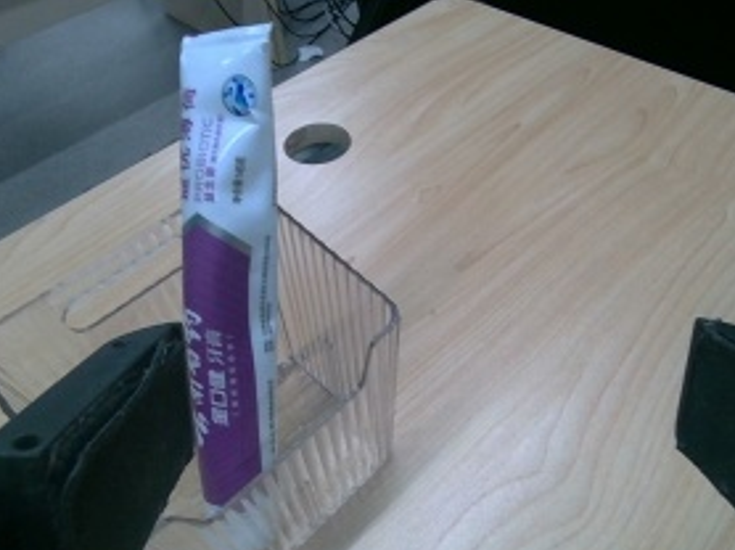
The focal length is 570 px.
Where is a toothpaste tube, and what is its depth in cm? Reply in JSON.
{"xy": [228, 215], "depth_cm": 19.5}
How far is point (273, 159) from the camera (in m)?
0.197
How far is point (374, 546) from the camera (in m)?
0.246
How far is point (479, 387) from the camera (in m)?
0.292
